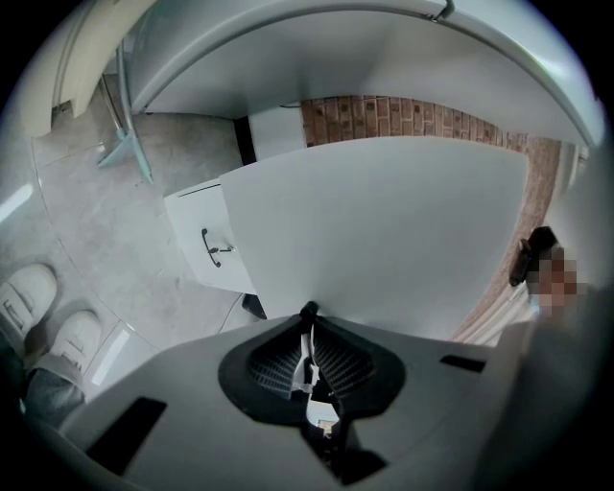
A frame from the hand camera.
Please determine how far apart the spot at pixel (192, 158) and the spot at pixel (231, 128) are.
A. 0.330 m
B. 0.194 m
A. 0.330 m
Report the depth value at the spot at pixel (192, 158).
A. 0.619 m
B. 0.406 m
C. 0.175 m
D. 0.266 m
B. 0.406 m
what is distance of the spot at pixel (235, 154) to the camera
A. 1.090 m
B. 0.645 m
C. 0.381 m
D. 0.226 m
B. 0.645 m
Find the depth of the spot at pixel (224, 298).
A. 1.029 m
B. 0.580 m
B. 0.580 m
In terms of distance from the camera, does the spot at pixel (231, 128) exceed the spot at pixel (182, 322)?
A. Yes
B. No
A. Yes
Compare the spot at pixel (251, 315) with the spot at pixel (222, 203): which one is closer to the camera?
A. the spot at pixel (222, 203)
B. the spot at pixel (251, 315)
A. the spot at pixel (222, 203)
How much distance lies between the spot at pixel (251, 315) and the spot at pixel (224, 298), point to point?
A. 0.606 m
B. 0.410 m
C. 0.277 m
C. 0.277 m
